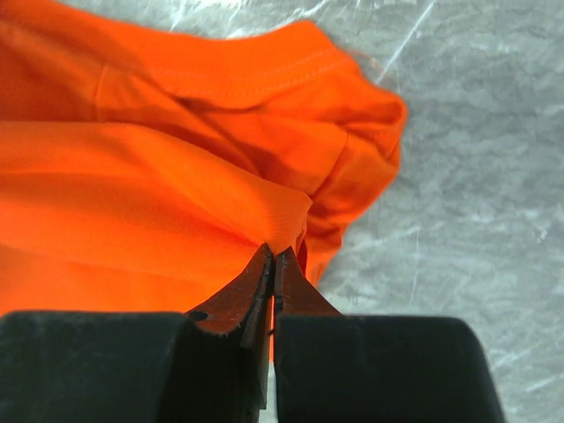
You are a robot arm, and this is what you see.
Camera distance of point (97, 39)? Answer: 17.9 centimeters
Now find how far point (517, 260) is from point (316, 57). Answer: 19.4 centimeters
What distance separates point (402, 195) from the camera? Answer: 21.8 centimeters
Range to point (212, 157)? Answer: 15.8 centimeters
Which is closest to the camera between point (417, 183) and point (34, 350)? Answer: Point (34, 350)
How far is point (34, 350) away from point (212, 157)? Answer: 13.2 centimeters
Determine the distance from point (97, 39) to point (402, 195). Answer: 19.3 centimeters
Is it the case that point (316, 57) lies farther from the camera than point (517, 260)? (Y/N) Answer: N
